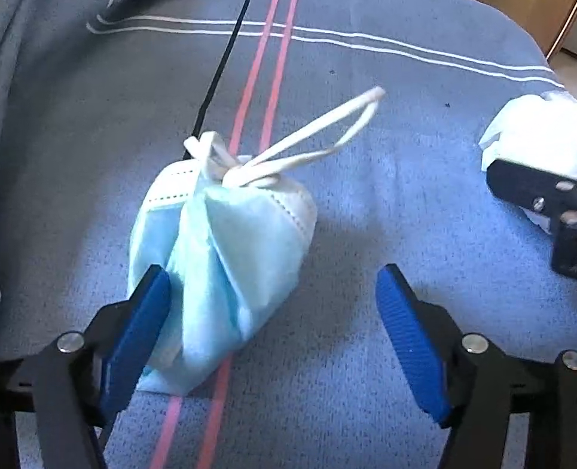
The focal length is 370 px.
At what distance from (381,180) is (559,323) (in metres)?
0.116

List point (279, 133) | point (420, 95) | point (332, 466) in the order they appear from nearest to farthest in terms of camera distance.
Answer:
1. point (332, 466)
2. point (279, 133)
3. point (420, 95)

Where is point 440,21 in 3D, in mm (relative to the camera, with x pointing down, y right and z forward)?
(-166, 127, 241)

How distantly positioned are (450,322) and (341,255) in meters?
0.069

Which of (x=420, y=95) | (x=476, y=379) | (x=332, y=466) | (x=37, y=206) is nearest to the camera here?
(x=476, y=379)

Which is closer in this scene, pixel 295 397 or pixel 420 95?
pixel 295 397

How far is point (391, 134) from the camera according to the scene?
181 mm

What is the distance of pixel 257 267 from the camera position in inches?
3.77

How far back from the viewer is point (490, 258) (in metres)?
0.151

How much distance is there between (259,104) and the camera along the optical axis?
18.3 centimetres

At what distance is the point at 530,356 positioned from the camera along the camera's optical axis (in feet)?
0.422

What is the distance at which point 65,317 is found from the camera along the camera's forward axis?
0.391ft

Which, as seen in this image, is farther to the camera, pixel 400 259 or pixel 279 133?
pixel 279 133

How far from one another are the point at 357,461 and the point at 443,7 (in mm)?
324

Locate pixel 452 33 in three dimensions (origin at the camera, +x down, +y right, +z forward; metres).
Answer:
(-0.152, 0.133, 0.235)

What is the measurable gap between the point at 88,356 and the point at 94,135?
0.431ft

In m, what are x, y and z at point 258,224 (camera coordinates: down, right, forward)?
(-0.003, -0.008, 0.096)

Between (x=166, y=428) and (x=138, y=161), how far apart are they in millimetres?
116

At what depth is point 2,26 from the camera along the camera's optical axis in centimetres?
11.0

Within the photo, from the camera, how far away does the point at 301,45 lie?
211mm

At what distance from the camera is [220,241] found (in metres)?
0.092

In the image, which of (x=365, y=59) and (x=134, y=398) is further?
(x=365, y=59)

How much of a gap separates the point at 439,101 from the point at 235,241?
16.9 cm
